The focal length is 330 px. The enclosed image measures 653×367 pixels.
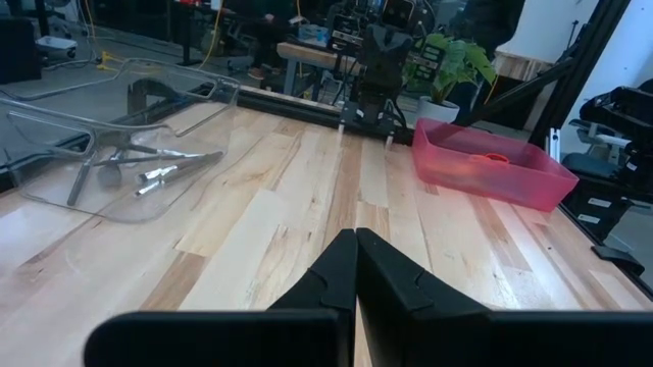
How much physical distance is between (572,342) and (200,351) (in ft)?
0.134

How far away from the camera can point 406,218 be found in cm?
47.1

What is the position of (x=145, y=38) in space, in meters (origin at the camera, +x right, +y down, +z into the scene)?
(-2.410, -1.958, 4.306)

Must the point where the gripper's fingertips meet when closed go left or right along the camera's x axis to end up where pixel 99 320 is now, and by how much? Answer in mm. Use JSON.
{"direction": "left", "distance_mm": 183}

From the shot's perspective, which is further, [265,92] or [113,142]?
[265,92]

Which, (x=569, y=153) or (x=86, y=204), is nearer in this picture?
(x=86, y=204)

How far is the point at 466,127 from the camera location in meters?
0.717

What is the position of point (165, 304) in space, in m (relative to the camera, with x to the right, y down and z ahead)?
(-0.134, 0.096, 0.270)

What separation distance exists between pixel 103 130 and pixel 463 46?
0.737 m

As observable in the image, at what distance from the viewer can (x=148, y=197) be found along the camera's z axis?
0.373 m

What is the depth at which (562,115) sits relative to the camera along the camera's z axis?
686mm

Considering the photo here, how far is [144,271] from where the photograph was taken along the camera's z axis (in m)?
0.294

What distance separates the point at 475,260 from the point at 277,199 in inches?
10.55

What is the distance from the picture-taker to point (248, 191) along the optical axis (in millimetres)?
452

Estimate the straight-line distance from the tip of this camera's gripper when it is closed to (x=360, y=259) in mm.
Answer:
23

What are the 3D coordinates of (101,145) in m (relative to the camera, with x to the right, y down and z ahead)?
(-0.219, -0.040, 0.316)

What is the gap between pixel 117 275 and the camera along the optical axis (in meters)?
0.284

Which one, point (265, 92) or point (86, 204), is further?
point (265, 92)

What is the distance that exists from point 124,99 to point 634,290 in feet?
2.685

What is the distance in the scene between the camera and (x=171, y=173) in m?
0.400

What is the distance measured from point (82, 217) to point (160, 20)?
478.8cm

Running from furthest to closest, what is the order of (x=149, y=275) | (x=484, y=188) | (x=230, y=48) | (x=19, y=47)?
1. (x=230, y=48)
2. (x=19, y=47)
3. (x=484, y=188)
4. (x=149, y=275)

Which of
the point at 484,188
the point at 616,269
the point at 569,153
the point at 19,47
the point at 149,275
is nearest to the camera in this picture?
the point at 149,275

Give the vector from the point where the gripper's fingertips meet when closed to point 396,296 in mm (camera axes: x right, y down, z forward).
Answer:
(3, 2, -45)

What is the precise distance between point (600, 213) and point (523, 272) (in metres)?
0.522

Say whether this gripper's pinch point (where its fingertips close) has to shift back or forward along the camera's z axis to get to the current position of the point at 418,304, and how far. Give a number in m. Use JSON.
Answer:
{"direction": "back", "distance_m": 0.050}

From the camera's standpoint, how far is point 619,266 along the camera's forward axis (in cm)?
47.4
